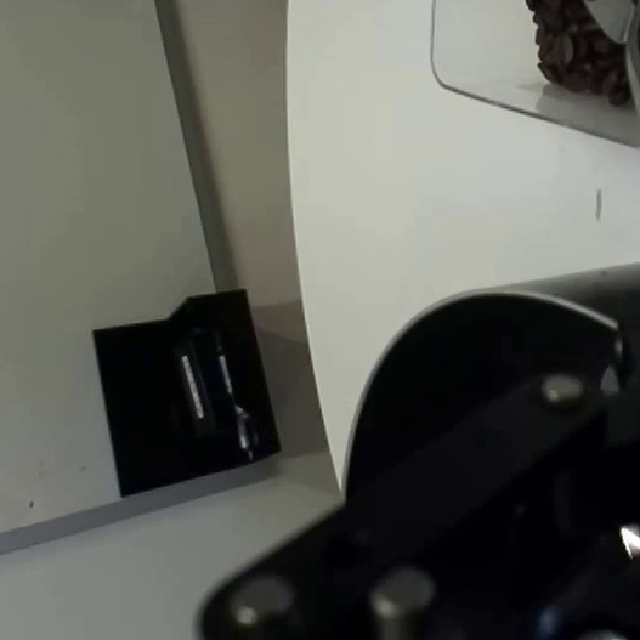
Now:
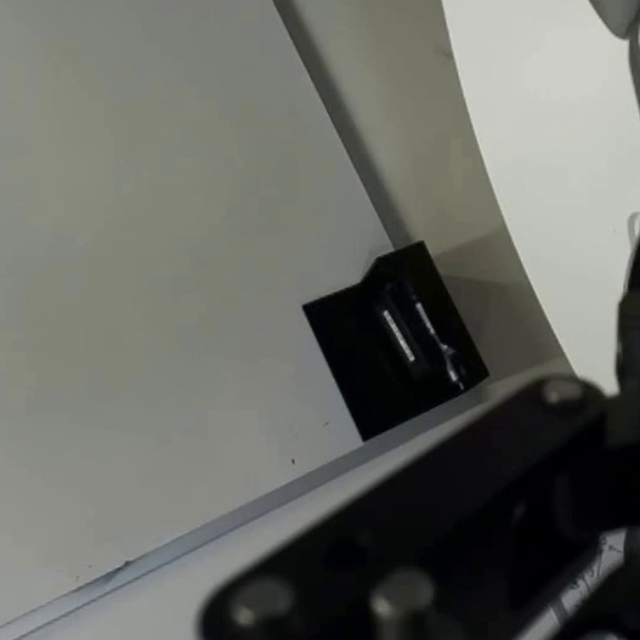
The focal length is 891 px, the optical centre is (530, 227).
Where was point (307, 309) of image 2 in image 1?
[98, 335]
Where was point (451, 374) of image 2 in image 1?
[241, 440]
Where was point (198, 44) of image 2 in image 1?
[57, 24]
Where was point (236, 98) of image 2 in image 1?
[83, 91]
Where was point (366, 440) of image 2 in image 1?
[125, 495]
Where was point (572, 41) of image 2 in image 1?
[401, 117]
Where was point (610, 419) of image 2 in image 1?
on the gripper
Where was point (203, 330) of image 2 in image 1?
out of view
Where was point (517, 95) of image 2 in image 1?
[338, 161]
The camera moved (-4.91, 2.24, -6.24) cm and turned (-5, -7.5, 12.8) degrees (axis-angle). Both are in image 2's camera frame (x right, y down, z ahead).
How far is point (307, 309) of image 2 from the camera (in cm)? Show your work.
Match in image 1: (98, 335)
Lens distortion: small
Without the rotation = (98, 335) rotated by (5, 7.5, -12.8) degrees = (261, 329)
Disparity in x = 261 − 307 = -46 px
Pixels from centre = 261 − 530 = -269 px
Depth = (focal length × move right − pixels from centre × move ahead) ÷ disparity = (891 × (-4.91) − (-269) × (-6.24)) ÷ (-46) = (-4374.81 − 1678.56) ÷ (-46) = -6053.37 ÷ (-46) = 131.6 cm
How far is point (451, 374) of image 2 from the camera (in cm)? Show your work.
Match in image 1: (241, 440)
Lens distortion: small
Without the rotation = (241, 440) rotated by (5, 7.5, -12.8) degrees = (411, 398)
Disparity in x = 411 − 451 = -40 px
Pixels from centre = 411 − 530 = -119 px
Depth = (focal length × move right − pixels from centre × move ahead) ÷ disparity = (891 × (-4.91) − (-119) × (-6.24)) ÷ (-40) = (-4374.81 − 742.56) ÷ (-40) = -5117.37 ÷ (-40) = 127.9 cm
